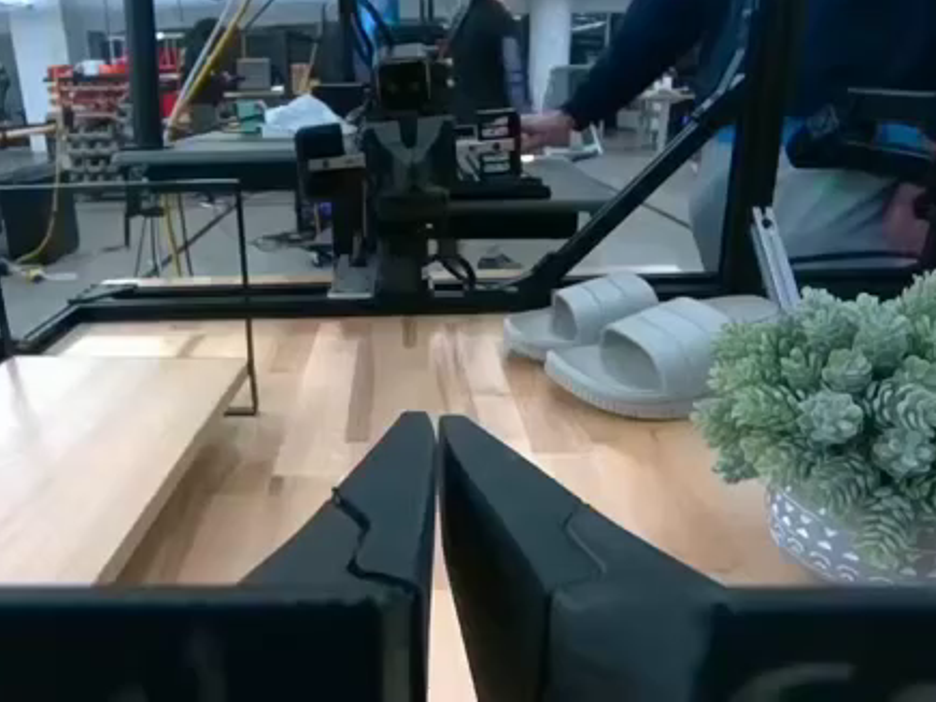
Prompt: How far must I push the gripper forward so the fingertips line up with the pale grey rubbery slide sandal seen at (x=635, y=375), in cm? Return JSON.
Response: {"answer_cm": 31.8}

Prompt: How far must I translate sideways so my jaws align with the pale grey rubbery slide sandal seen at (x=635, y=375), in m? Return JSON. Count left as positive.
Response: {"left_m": -0.161}

